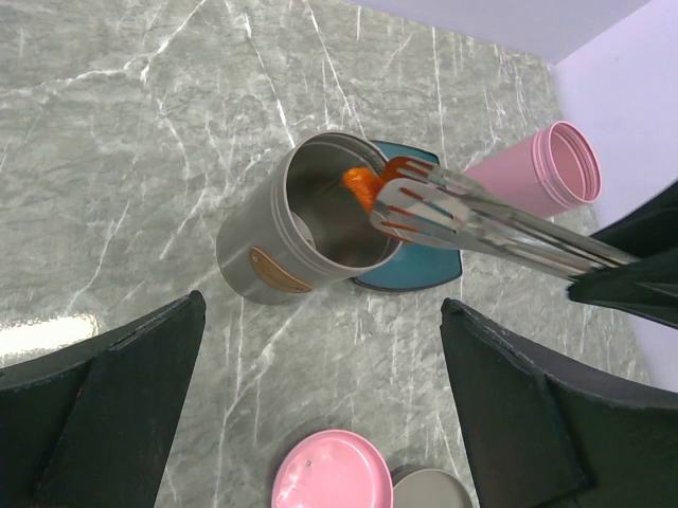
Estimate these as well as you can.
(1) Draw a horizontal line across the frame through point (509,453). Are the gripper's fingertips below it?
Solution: Nope.
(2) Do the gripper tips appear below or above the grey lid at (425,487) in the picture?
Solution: Above.
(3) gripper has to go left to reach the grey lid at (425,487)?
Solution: Nope.
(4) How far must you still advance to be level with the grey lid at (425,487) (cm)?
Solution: 0.8cm.
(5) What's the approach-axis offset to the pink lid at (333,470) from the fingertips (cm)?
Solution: 1.1cm.
